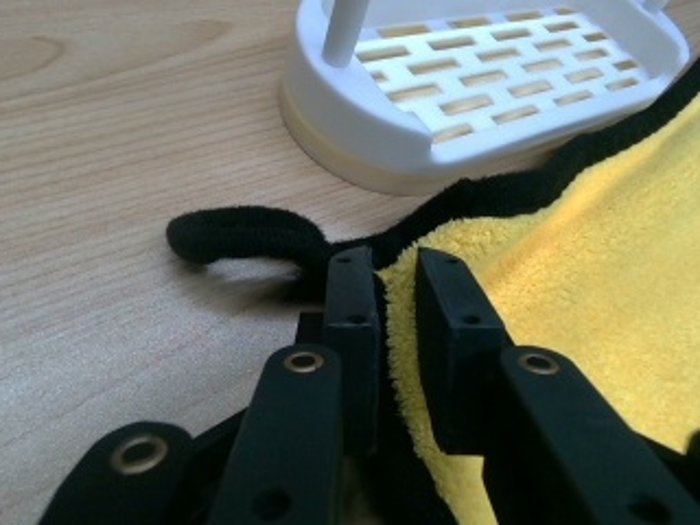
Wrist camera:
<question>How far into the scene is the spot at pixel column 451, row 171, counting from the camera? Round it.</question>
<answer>That's 0.13 meters.</answer>
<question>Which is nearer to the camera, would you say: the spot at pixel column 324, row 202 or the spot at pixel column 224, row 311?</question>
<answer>That would be the spot at pixel column 224, row 311.</answer>
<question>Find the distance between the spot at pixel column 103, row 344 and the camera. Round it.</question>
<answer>Roughly 0.10 meters from the viewpoint.</answer>
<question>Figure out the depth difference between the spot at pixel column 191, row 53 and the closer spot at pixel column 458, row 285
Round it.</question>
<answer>My estimate is 0.06 meters.</answer>
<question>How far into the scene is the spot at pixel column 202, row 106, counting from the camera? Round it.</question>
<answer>0.14 meters.</answer>
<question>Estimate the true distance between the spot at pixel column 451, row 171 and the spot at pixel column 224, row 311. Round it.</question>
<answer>Looks like 0.07 meters.</answer>
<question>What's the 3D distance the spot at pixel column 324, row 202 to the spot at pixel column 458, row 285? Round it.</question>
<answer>Roughly 0.05 meters in a straight line.</answer>
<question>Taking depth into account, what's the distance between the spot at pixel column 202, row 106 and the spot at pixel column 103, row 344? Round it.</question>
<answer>About 0.07 meters apart.</answer>
